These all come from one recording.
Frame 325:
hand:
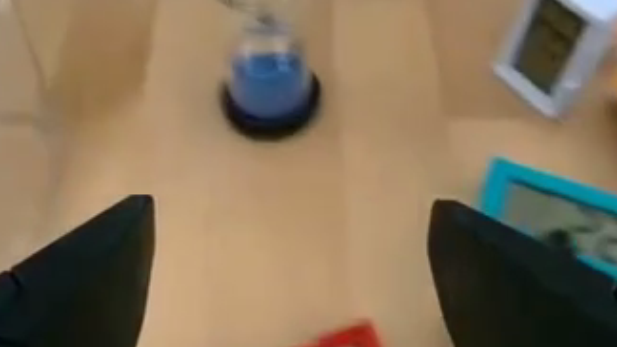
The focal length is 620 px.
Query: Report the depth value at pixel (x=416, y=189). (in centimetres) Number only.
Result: 26.2
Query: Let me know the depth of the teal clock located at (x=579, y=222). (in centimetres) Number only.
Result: 24.1
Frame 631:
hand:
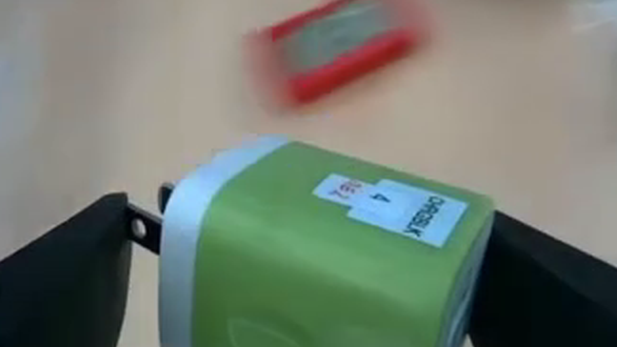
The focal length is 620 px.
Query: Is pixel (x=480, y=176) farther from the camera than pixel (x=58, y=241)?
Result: yep
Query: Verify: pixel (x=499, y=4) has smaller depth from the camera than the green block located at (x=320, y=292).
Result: nope
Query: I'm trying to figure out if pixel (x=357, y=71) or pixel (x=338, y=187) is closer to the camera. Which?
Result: pixel (x=338, y=187)
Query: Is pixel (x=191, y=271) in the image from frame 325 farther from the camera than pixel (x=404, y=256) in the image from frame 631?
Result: yep
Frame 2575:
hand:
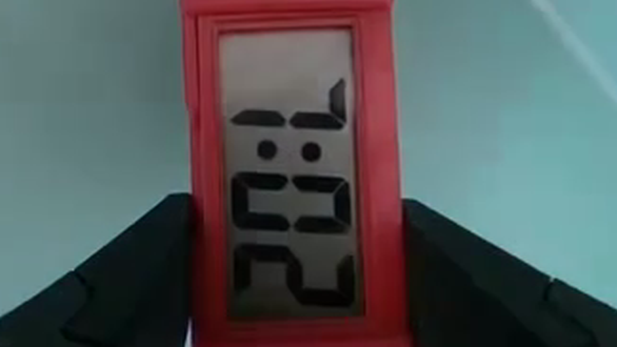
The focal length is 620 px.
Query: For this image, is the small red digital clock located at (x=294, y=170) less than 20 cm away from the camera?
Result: yep
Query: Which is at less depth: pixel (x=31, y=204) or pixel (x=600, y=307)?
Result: pixel (x=600, y=307)
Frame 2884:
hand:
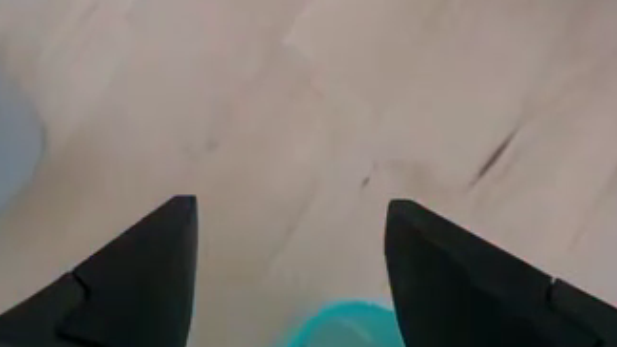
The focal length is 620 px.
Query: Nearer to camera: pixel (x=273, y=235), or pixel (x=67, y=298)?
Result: pixel (x=67, y=298)
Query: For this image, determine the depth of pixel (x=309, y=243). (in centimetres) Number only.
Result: 24.6
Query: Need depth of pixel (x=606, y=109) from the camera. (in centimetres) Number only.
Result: 26.8
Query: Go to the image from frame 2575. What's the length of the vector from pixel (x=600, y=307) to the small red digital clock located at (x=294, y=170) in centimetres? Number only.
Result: 4.4
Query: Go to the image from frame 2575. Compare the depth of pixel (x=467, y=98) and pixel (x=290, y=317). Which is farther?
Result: pixel (x=467, y=98)
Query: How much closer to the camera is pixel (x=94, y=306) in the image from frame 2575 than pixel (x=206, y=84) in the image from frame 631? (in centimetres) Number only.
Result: 21.1
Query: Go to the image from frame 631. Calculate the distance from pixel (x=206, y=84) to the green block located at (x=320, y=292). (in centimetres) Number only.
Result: 21.4
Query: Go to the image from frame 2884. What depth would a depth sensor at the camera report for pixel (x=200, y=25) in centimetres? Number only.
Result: 25.0
